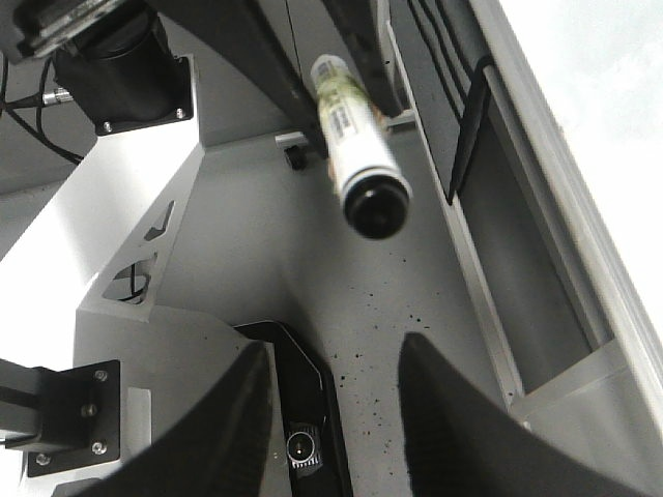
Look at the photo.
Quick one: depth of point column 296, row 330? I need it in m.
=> 1.145m.
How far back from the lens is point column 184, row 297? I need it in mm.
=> 1210mm.
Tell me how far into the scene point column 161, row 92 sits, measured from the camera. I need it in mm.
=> 460mm.
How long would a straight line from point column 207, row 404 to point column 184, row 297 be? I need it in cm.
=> 118.1cm.
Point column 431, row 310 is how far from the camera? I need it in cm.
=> 112.6cm.
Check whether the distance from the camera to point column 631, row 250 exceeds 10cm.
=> Yes.
